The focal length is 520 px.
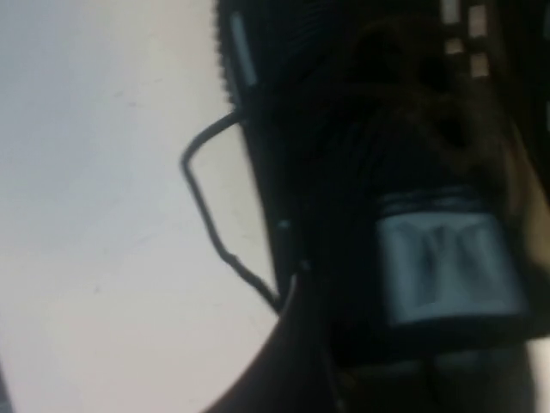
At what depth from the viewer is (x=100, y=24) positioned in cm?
39.2

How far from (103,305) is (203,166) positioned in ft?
0.405

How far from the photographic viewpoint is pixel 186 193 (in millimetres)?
388

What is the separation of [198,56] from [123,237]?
15.3 cm

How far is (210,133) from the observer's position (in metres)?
0.400

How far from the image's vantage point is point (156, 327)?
0.369m

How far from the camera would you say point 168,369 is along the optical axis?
0.367m

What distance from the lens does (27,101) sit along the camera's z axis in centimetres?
37.0

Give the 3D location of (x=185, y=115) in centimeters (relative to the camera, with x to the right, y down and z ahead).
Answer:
(-6.3, -7.4, 39.7)

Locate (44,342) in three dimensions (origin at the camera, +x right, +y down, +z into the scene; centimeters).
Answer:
(-14.9, 8.7, 34.9)

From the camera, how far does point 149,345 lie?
0.366m

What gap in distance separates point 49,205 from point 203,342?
145 mm

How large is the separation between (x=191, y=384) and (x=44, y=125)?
0.211 metres

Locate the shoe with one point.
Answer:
(405, 215)

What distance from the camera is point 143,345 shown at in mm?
365
